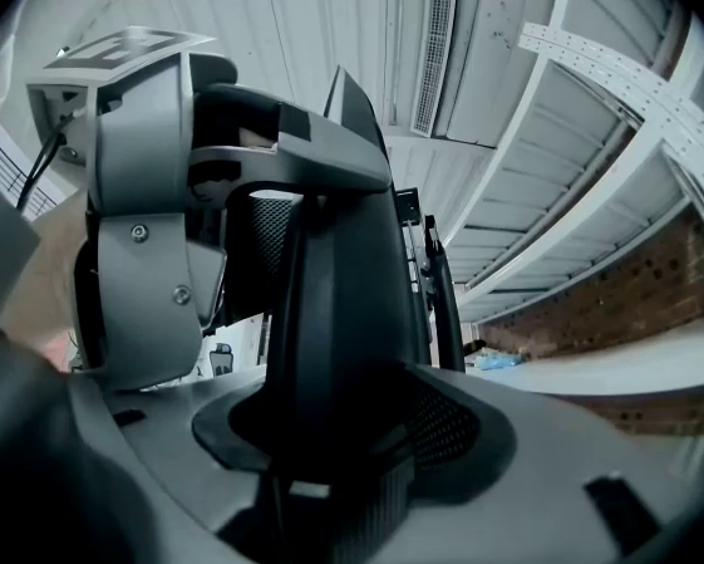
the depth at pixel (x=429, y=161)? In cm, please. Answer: About 164.9 centimeters.
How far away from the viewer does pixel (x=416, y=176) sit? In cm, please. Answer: About 185.1 centimeters.
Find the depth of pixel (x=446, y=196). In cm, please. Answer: Maybe 206.9 centimeters.
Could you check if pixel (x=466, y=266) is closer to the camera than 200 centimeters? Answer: yes
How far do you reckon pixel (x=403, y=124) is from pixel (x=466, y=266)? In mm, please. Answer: They're about 1384 millimeters apart.
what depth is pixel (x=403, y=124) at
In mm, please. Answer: It's 1321 millimeters away.
